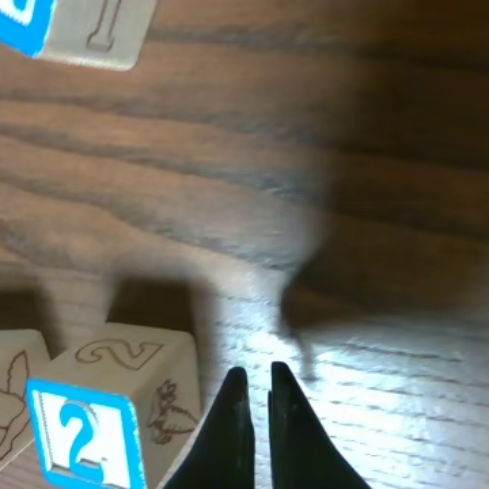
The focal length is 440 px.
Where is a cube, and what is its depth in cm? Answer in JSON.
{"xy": [113, 395], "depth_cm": 9.3}
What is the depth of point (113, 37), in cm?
9.1
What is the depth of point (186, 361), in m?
0.115
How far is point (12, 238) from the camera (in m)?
0.131
